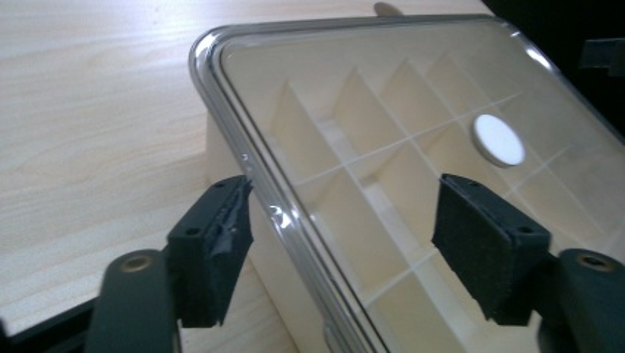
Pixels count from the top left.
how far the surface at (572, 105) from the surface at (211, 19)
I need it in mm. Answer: About 312 millimeters apart.
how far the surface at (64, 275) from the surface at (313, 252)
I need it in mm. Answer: About 126 millimeters apart.
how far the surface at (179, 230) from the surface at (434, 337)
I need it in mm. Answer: About 141 millimeters apart.
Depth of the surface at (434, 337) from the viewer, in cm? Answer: Approximately 15.7 centimeters.
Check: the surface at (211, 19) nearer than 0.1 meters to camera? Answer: no
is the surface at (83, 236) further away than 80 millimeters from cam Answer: yes
